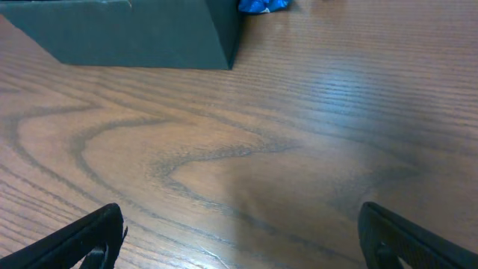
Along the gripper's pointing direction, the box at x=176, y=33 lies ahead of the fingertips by 137 mm.
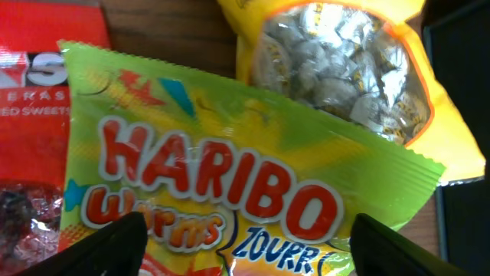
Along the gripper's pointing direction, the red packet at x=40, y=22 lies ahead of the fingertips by 48 mm.
